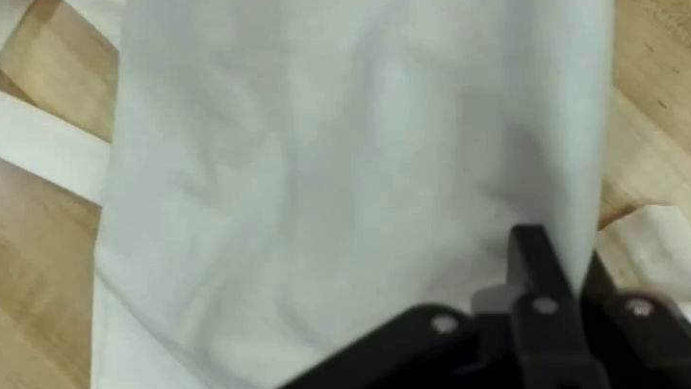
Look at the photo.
Is the spot at pixel column 679, row 19 nearer to the camera than the spot at pixel column 586, row 115, or the other way round? The spot at pixel column 586, row 115.
Report the depth value at the spot at pixel column 689, row 68. 23.8 cm.
camera distance: the spot at pixel column 40, row 268 less than the spot at pixel column 524, row 350? No.
